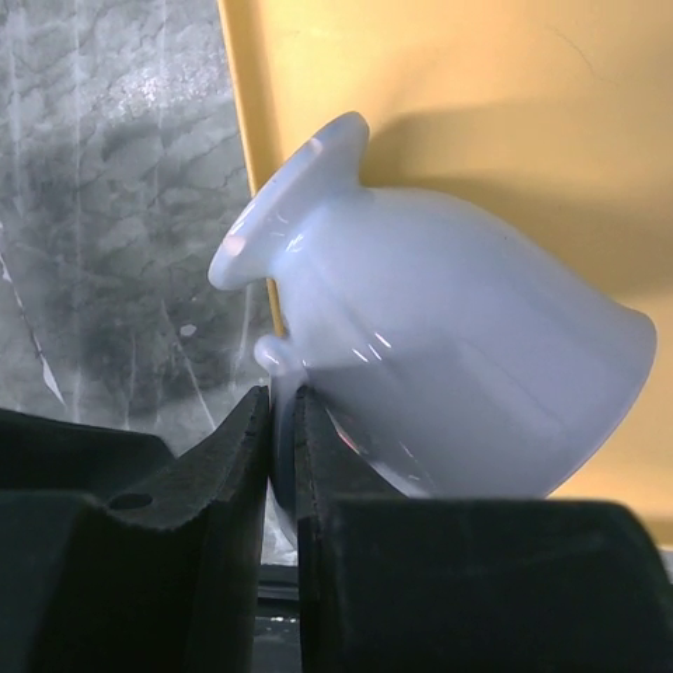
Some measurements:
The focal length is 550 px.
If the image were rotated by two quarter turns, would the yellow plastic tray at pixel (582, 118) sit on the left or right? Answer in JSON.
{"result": "left"}
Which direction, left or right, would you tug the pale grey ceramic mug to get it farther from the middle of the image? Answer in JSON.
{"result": "right"}
